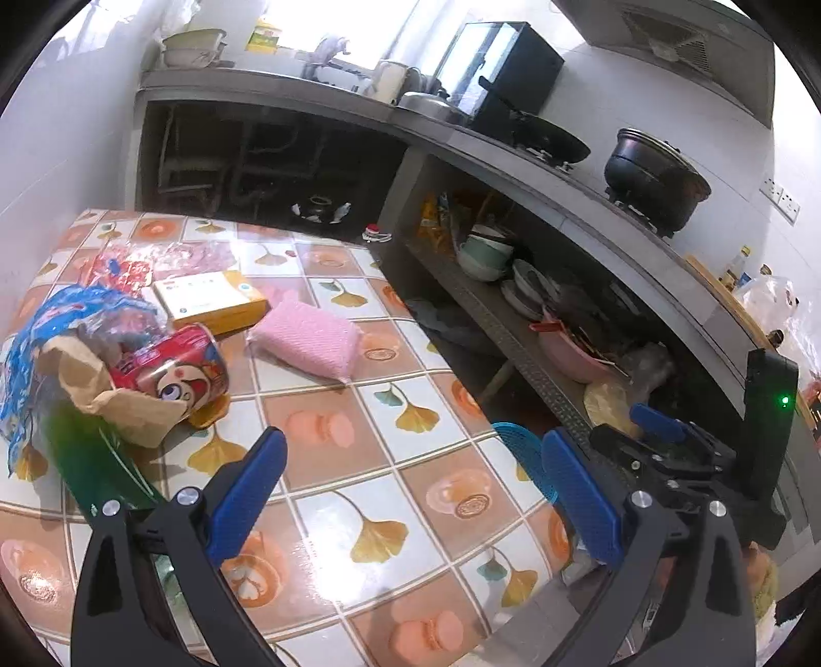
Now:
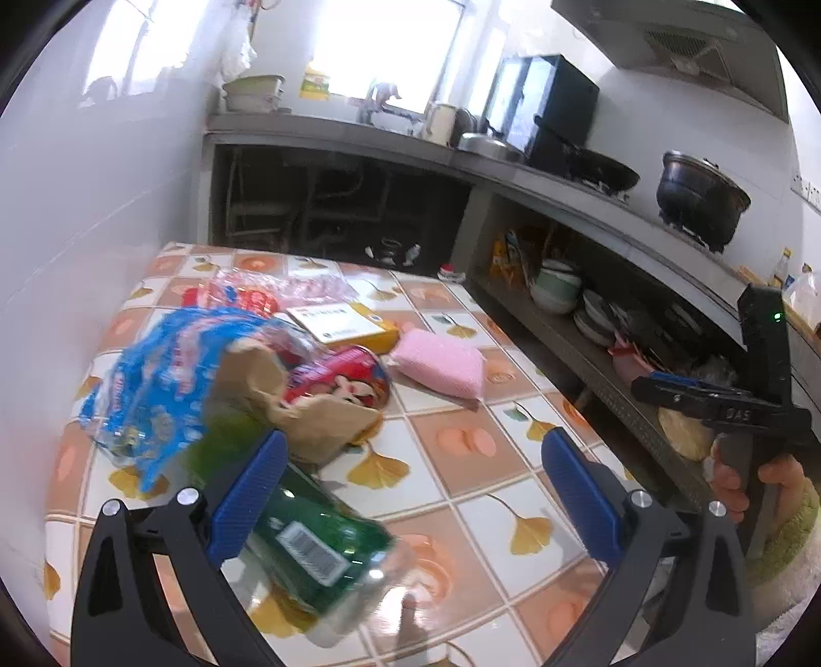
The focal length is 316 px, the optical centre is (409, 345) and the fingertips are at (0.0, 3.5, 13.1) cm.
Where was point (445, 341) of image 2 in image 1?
[318, 313]
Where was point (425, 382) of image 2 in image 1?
[286, 359]
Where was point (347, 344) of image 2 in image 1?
[195, 321]
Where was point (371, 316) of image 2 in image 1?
[241, 286]
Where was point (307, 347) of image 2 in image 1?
[153, 326]
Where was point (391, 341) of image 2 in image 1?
[260, 313]
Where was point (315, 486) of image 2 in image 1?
[132, 476]
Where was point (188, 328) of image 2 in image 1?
[42, 317]
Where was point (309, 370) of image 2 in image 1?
[143, 354]
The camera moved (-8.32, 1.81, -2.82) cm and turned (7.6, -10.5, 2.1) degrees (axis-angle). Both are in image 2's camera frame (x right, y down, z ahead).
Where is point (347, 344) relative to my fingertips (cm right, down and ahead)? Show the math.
Same point in image 1: (195, 321)
Lens distortion: too large to triangulate
Estimated depth ≈ 31.6 cm
Right of the camera ≈ -6.4 cm
Down from the camera ≈ -0.2 cm
Offset = (right, down, depth) − fingertips = (-6.4, -0.2, 31.6) − (0.0, 3.5, 13.1) = (-6.4, -3.7, 18.5) cm
Between the fingers? no
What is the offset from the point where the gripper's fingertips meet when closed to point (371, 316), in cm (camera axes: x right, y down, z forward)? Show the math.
Same point in image 1: (241, 286)
Lens distortion: too large to triangulate
Estimated depth ≈ 37.6 cm
Right of the camera = (x − centre x) × depth ÷ focal length = (371 − 409) × 37.6 ÷ 316 = -4.5 cm
Down from the camera = (y − centre y) × depth ÷ focal length = (316 − 345) × 37.6 ÷ 316 = -3.5 cm
Offset = (right, down, depth) − fingertips = (-4.5, -3.5, 37.6) − (0.0, 3.5, 13.1) = (-4.5, -7.0, 24.5) cm
Between the fingers? no
